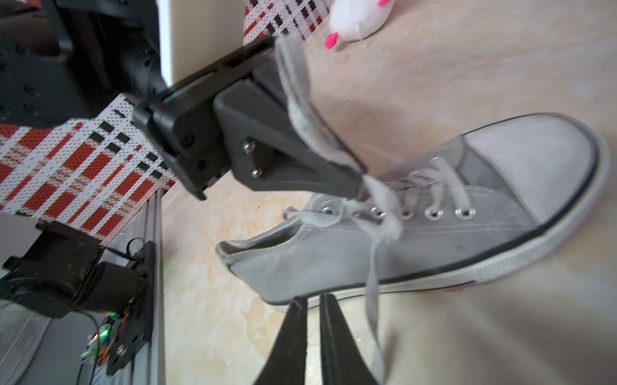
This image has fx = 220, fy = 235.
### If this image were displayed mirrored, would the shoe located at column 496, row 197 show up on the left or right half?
left

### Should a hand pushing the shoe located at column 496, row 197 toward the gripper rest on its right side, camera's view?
yes

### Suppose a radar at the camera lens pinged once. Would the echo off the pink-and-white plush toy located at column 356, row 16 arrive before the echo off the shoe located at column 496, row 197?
no

